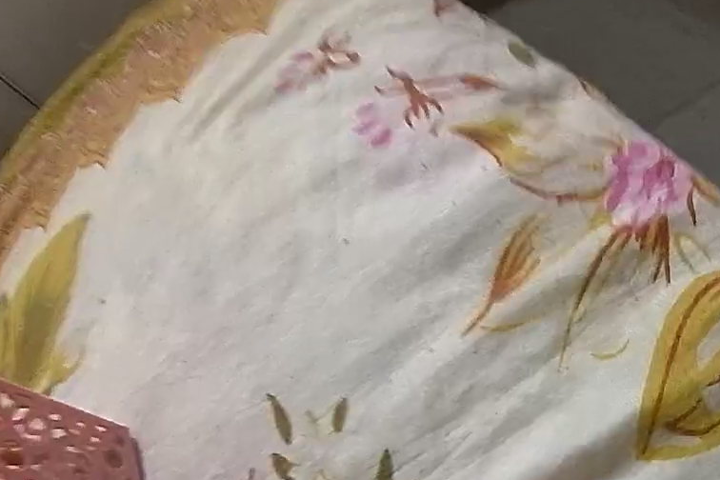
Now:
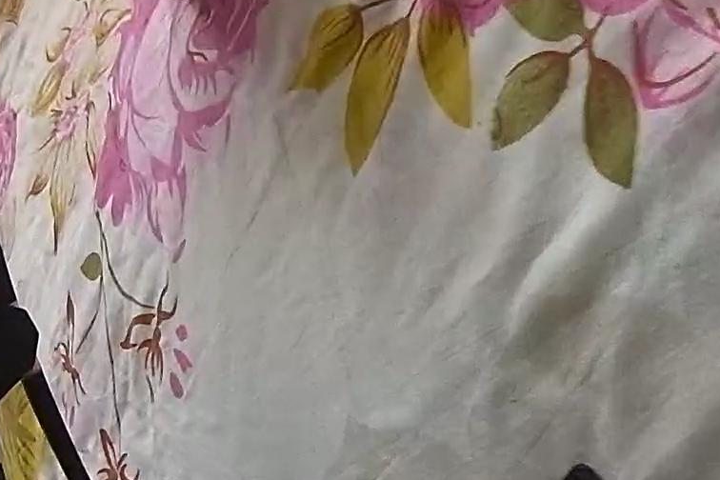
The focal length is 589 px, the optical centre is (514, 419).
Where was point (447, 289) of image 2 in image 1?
out of view
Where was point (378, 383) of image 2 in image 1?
out of view
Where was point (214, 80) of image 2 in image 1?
out of view
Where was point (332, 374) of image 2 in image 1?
out of view
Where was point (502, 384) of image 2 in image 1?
out of view
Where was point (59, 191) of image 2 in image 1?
out of view
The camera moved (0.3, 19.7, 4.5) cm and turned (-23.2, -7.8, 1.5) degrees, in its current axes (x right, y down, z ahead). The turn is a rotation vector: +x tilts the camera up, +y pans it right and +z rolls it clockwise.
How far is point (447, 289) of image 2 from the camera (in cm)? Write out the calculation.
In image 1: out of view, so can't triangulate
Depth ~ 13.7 cm
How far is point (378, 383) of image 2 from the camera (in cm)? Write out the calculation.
In image 1: out of view, so can't triangulate
Depth ~ 14.9 cm
